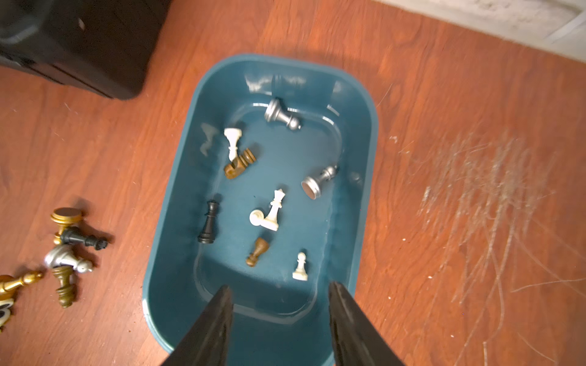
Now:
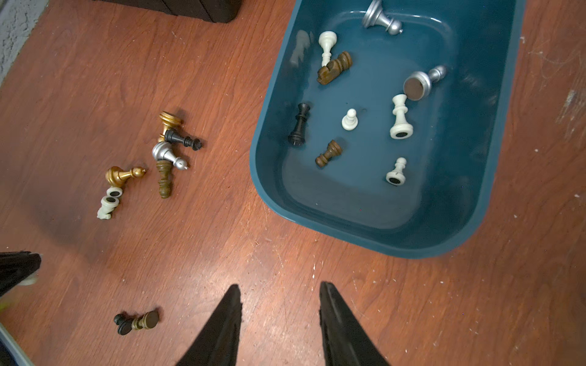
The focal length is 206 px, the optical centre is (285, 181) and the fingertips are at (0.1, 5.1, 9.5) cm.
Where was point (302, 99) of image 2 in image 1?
[212, 193]
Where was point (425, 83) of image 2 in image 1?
[315, 189]
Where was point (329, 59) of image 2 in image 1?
[235, 153]
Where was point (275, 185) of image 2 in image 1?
[185, 295]
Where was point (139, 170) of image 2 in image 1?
[32, 275]
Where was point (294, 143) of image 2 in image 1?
[204, 242]
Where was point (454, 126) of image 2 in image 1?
[343, 220]
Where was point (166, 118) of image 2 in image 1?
[59, 220]
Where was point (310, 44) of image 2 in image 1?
[217, 133]
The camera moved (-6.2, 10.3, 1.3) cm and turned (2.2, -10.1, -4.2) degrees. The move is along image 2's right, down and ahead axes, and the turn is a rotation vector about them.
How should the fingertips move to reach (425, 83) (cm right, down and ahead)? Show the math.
Same point in image 1: (315, 189)
Lens distortion: small
Corrected for the turn = (315, 189) rotated by (-2.2, 10.1, 4.2) degrees = (353, 201)
Parallax in y = 201 − 83 = 118 px
Pixels from centre = 201 − 181 = 20 px
Depth = (focal length × move down − pixels from centre × move ahead) ÷ parallax = (206 × 10.3 − 20 × 1.3) ÷ 118 = (2121.8 − 26) ÷ 118 = 2095.8 ÷ 118 = 17.8 cm
Right of the camera ≈ 12.3 cm
Down from the camera ≈ -7.9 cm
From the fingertips = (right, down, depth) − fingertips = (12.3, -7.9, 17.8) − (0.1, 5.1, 9.5) = (12.2, -13.0, 8.3) cm
If I closed now, would that point be between the fingertips? no
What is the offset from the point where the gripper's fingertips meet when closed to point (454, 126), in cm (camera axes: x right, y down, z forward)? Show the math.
Same point in image 1: (343, 220)
Lens distortion: small
Corrected for the turn = (343, 220) rotated by (-2.2, 10.1, 4.2) degrees = (382, 237)
Parallax in y = 237 − 126 = 111 px
Pixels from centre = 237 − 181 = 56 px
Depth = (focal length × move down − pixels from centre × move ahead) ÷ parallax = (206 × 10.3 − 56 × 1.3) ÷ 111 = (2121.8 − 72.8) ÷ 111 = 2049 ÷ 111 = 18.5 cm
Right of the camera ≈ 15.3 cm
Down from the camera ≈ -4.6 cm
From the fingertips = (right, down, depth) − fingertips = (15.3, -4.6, 18.5) − (0.1, 5.1, 9.5) = (15.2, -9.7, 9.0) cm
If I closed now, would that point be between the fingertips? no
